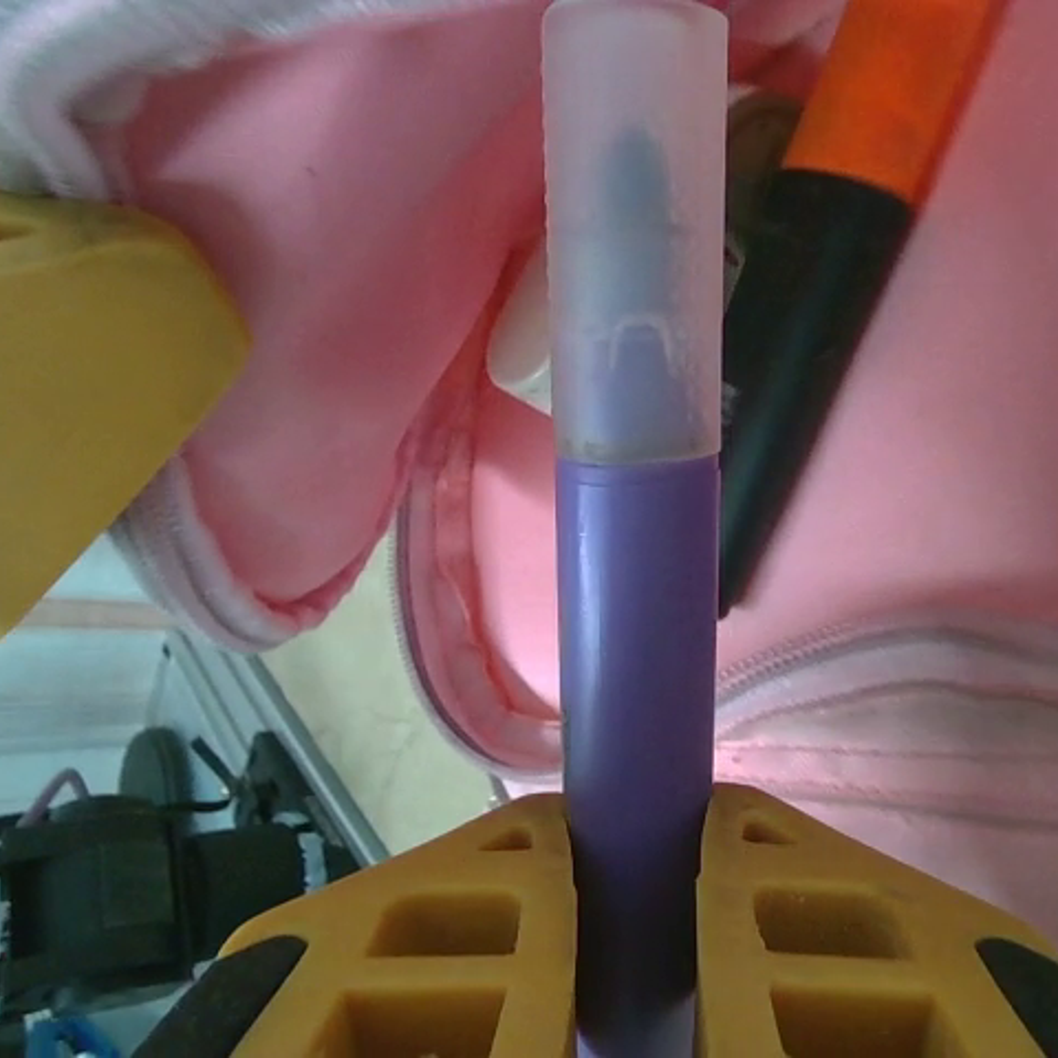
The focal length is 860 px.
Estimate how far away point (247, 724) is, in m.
0.575
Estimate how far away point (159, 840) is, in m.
0.397
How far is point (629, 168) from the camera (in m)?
0.075
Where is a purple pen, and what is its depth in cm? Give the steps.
Pixel: (633, 67)
Endpoints: (558, 529), (717, 529)
Span in the image = 717 − 558 = 159 px
Physical span ≈ 1.5 cm
Depth = focal length × physical span / span in the image = 860 × 1.5 / 159 = 8.1 cm
